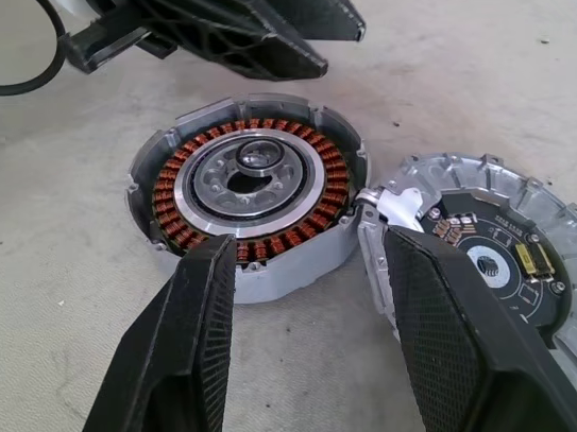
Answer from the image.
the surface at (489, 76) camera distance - 0.24 meters.
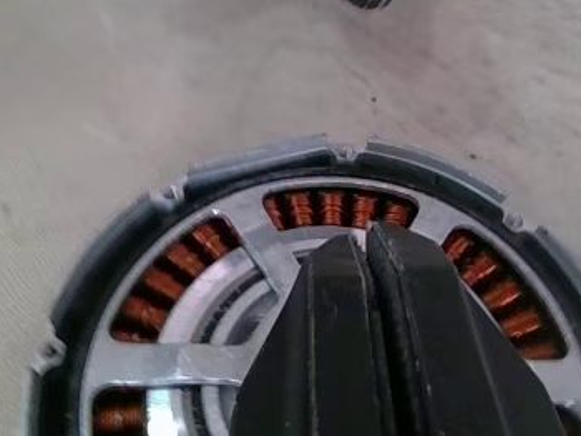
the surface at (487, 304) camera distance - 0.12 meters.
